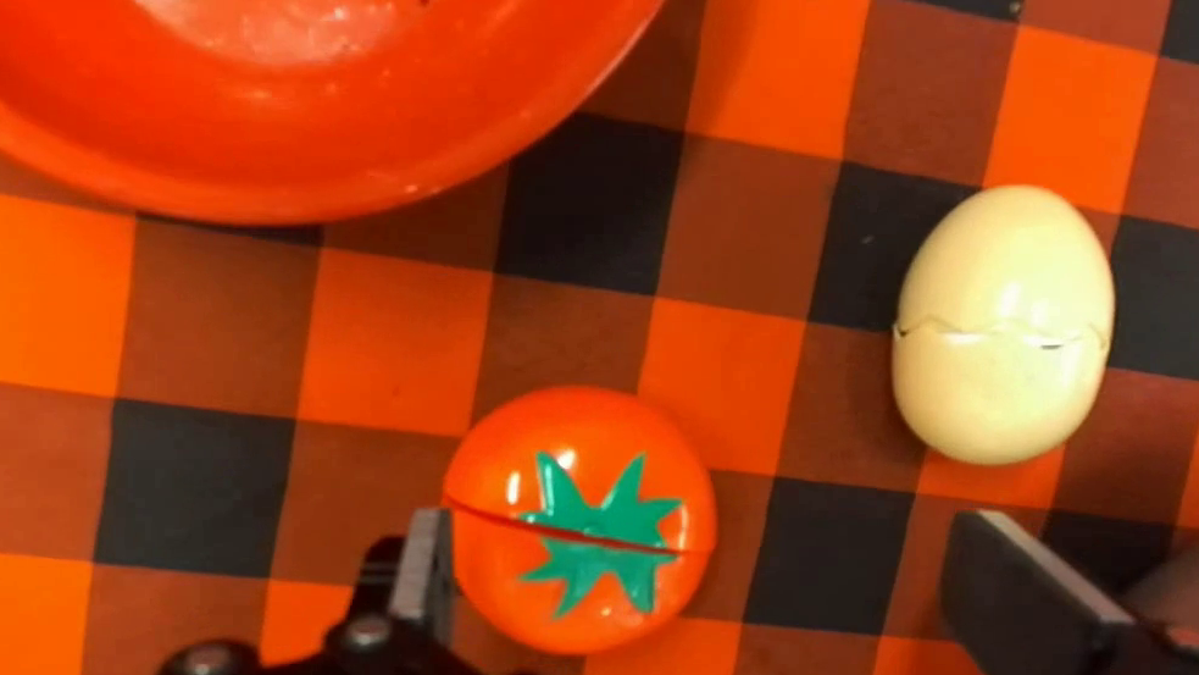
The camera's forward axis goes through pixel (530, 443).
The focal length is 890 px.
From the gripper camera's point of view, where exactly is the single egg? Please answer with x, y, z in centimeters using the axes x right, y down, z forward.
(10.2, -2.5, 19.2)
